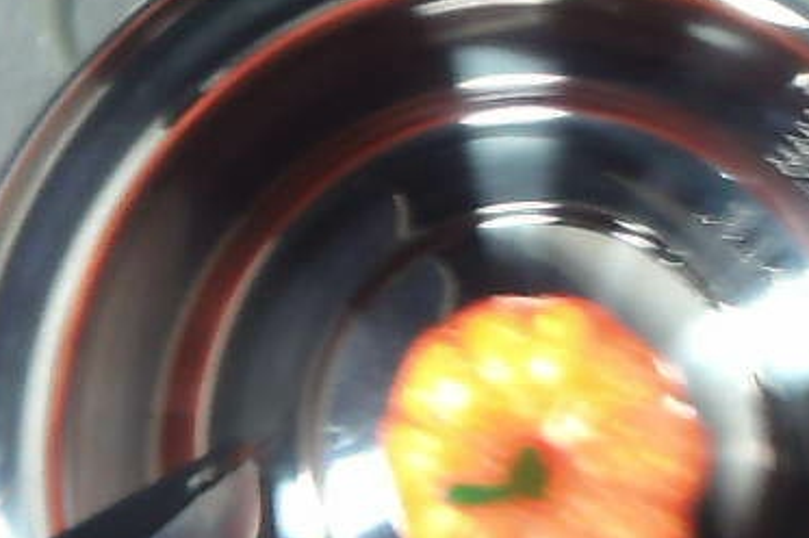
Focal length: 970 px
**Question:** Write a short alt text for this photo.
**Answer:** A blurry close-up of a small orange pumpkin with a green stem in a shiny metal bowl.

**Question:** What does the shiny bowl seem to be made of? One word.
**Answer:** Metal

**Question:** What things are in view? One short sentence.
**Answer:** An orange pumpkin with a green stem, a shiny round bowl, and a dark pointed gripper finger at the lower left are in view.

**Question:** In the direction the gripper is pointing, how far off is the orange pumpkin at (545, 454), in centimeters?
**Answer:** About 6.9 cm.

